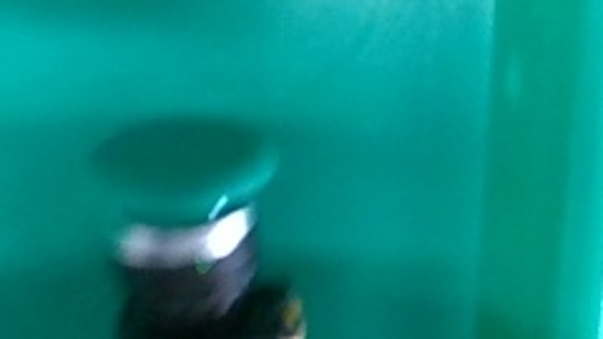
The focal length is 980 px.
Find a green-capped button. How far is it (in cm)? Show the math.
Position in the image: (174, 172)
Opposite edges: (99, 172), (272, 172)
Size in the image = 272 - 99 = 173 px
Actual size ≈ 3.8 cm
Distance = focal length · actual size / size in the image = 980 · 3.8 / 173 = 21.5 cm
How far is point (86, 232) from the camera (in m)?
0.218
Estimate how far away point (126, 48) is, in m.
0.208
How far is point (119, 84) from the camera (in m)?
0.210
